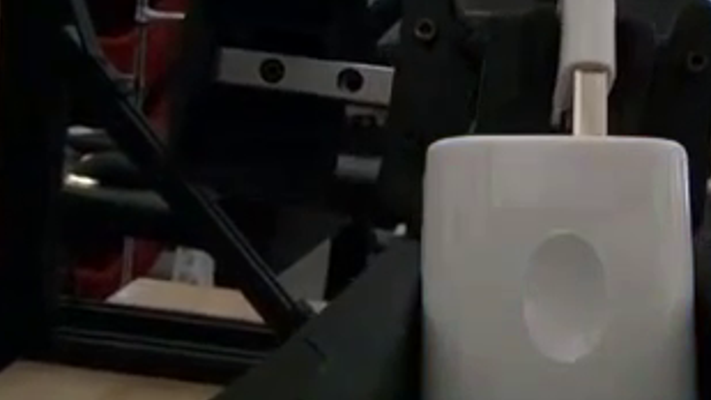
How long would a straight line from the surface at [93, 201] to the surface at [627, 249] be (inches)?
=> 39.1 in
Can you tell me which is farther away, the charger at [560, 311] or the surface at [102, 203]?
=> the surface at [102, 203]
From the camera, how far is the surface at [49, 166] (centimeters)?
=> 55.3 cm
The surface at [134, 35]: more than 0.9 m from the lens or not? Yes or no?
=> yes
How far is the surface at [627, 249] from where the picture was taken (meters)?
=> 0.080 m
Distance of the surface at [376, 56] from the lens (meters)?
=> 0.202 m
